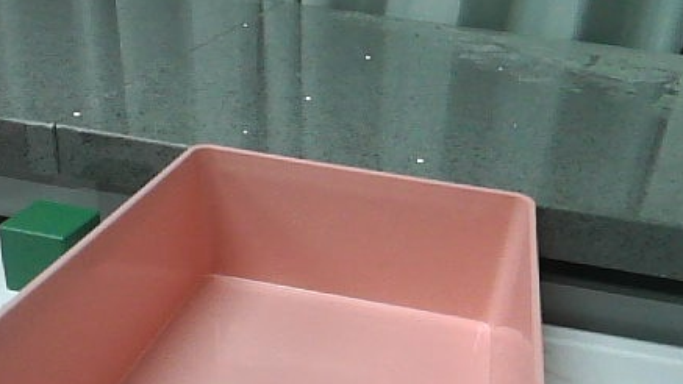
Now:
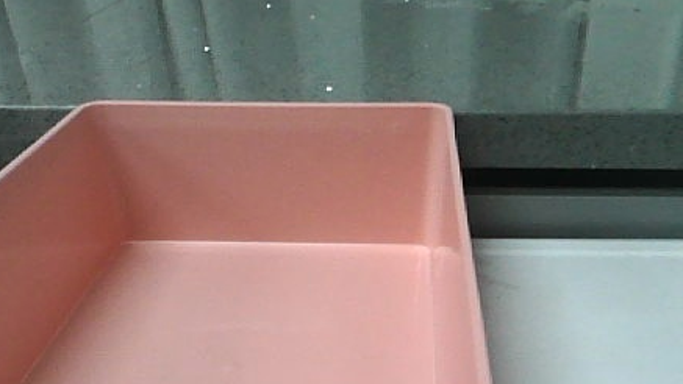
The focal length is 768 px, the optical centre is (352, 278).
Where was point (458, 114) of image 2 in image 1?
[541, 207]
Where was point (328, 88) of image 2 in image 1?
[420, 160]
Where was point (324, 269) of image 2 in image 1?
[390, 332]
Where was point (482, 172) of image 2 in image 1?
[555, 263]
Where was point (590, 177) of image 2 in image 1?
[657, 282]
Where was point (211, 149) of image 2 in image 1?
[303, 204]
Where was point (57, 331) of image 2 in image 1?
[140, 356]
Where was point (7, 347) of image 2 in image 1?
[99, 369]
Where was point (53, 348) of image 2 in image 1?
[136, 373]
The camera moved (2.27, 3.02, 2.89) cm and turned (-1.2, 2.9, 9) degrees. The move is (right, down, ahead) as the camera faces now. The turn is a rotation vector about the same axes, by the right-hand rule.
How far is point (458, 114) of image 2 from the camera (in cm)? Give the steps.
Same point in image 1: (541, 207)
Lens distortion: small
Without the rotation = (541, 207) rotated by (1.2, -2.9, -9) degrees = (486, 166)
Disparity in y = 166 - 114 = 52 px
Pixels from centre = 166 - 278 = -112 px
Depth = (focal length * move down - pixels from centre * move ahead) / disparity = (768 * 3.02 - (-112) * 2.89) / 52 = (2319.36 - (-323.68)) / 52 = 2643.04 / 52 = 50.8 cm
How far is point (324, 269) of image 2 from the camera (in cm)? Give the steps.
Same point in image 1: (390, 332)
Lens distortion: small
Without the rotation = (390, 332) rotated by (1.2, -2.9, -9) degrees = (358, 312)
Disparity in y = 312 - 269 = 43 px
Pixels from centre = 312 - 278 = 34 px
Depth = (focal length * move down - pixels from centre * move ahead) / disparity = (768 * 3.02 - 34 * 2.89) / 43 = (2319.36 - 98.26) / 43 = 2221.1 / 43 = 51.7 cm
